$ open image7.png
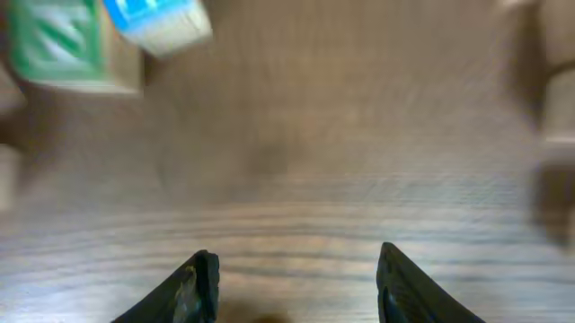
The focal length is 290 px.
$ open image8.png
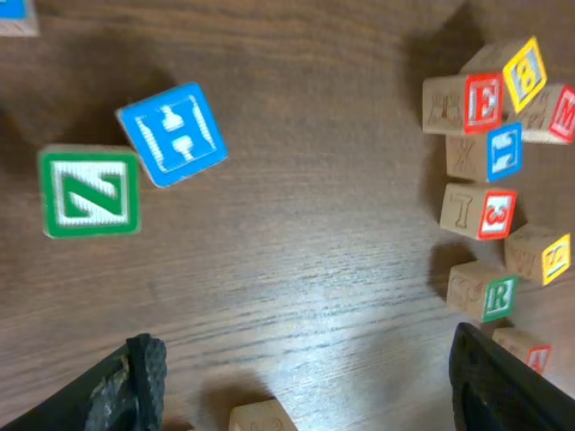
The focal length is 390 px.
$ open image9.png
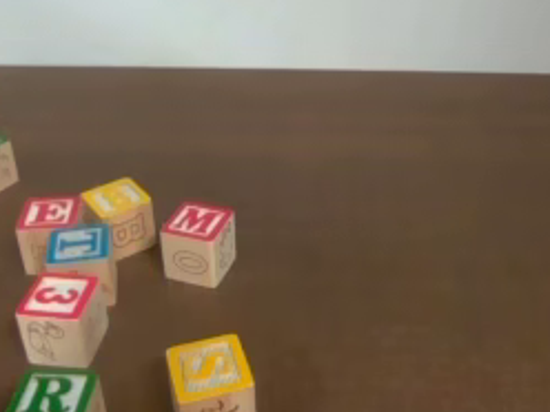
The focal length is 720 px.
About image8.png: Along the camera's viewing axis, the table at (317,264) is 22.3 centimeters out.
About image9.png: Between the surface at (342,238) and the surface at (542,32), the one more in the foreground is the surface at (342,238).
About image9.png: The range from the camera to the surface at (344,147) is 50.5 centimeters.
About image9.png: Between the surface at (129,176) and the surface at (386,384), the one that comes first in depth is the surface at (386,384).
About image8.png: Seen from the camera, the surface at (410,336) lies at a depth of 27.4 centimeters.
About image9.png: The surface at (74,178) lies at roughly 47.8 centimeters from the camera.
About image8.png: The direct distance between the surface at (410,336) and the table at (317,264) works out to 10.4 centimeters.
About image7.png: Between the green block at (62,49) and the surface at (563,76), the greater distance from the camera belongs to the surface at (563,76).
